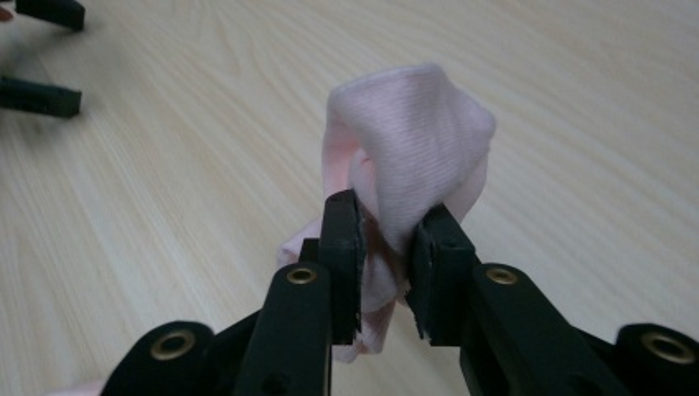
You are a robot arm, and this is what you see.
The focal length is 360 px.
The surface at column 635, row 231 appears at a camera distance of 7.2 inches.
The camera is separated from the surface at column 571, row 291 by 6.9 inches.
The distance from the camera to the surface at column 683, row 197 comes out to 7.4 inches.
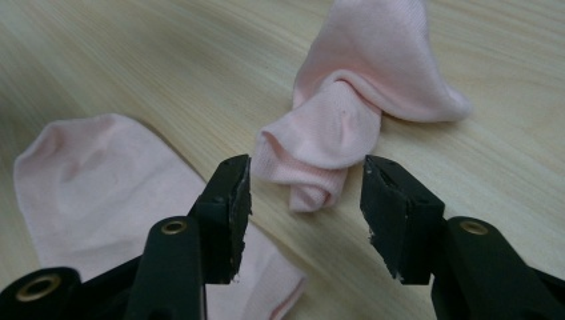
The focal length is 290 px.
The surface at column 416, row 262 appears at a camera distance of 2.7 inches.
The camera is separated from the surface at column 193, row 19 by 8.0 inches.
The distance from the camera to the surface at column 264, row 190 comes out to 5.6 inches.
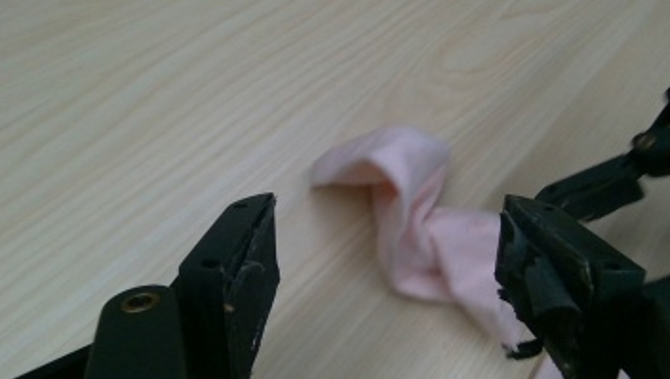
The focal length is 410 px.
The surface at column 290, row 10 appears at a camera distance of 10.1 inches.
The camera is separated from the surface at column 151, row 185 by 7.6 inches.
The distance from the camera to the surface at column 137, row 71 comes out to 8.7 inches.
